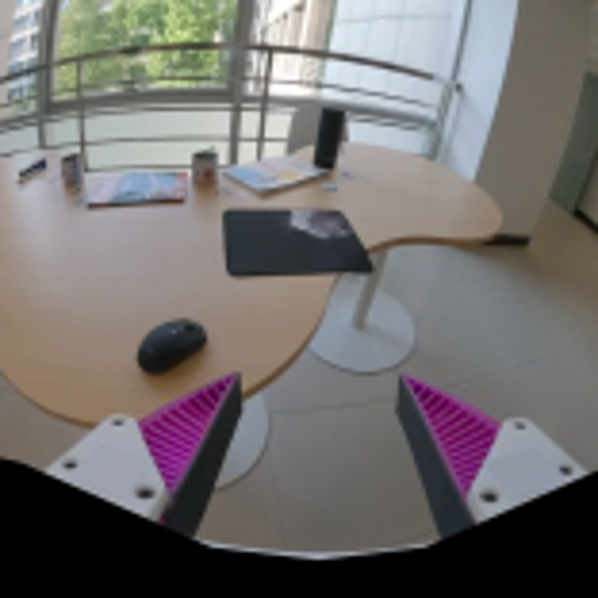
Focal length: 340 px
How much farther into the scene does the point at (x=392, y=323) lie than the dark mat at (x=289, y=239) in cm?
roughly 89.2 centimeters
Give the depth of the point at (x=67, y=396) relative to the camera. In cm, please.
roughly 36.8 centimeters
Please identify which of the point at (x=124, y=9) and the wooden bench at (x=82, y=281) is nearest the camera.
the wooden bench at (x=82, y=281)
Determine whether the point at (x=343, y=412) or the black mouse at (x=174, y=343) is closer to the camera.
the black mouse at (x=174, y=343)
